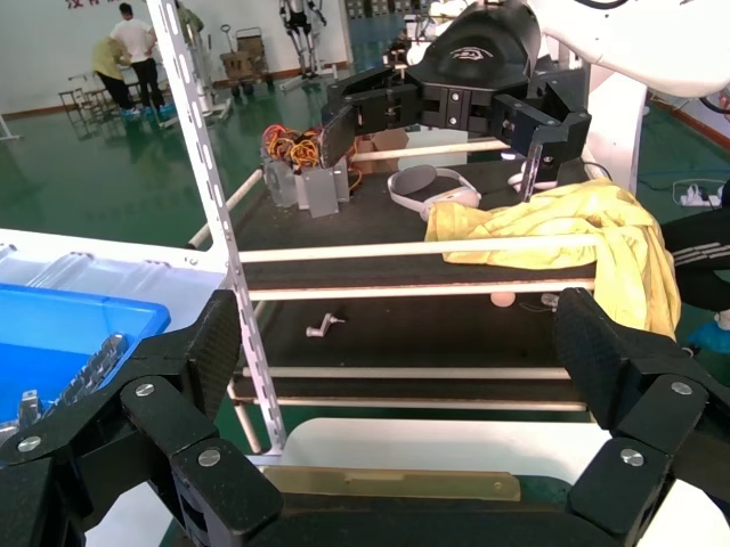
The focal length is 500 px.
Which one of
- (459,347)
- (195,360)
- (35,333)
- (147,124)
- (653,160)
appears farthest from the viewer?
(147,124)

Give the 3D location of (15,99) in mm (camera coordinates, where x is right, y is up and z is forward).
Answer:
(-4231, 2105, 5995)

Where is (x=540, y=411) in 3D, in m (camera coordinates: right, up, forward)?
(0.523, -0.415, 1.472)

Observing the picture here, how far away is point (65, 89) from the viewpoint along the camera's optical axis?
19.690 feet

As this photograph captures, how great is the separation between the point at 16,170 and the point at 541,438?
5292 millimetres

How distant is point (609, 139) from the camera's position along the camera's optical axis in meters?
2.304

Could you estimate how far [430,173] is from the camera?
1723 mm

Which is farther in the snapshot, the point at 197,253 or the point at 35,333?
the point at 197,253

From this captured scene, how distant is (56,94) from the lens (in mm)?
6036

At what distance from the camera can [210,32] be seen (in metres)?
5.986

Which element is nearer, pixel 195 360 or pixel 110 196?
pixel 195 360

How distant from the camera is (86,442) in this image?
97 mm

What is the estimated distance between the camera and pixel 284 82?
618.6 centimetres

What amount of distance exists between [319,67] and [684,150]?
406.8cm

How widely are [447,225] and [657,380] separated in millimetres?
1333

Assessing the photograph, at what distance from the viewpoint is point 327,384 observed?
1.509 metres

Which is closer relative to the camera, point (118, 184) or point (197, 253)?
point (197, 253)

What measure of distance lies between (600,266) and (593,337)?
44.14 inches

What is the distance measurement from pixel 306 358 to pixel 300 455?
801mm

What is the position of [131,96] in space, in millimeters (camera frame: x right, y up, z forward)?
(-2601, 1977, 5536)

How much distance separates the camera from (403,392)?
1.483 metres

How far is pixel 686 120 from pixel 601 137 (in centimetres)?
319.0

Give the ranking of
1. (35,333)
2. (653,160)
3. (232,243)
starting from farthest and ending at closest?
1. (653,160)
2. (232,243)
3. (35,333)
